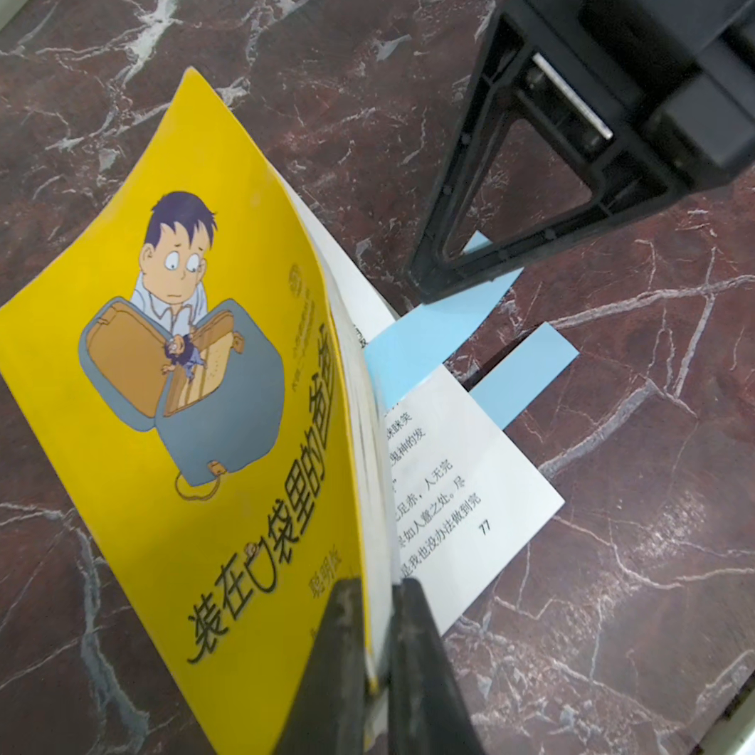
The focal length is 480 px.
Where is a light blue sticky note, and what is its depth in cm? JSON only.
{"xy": [514, 383], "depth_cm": 20.8}
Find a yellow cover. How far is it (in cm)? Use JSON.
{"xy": [197, 439], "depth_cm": 18.4}
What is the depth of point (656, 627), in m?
0.179
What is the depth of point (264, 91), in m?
0.265
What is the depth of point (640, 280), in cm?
22.6
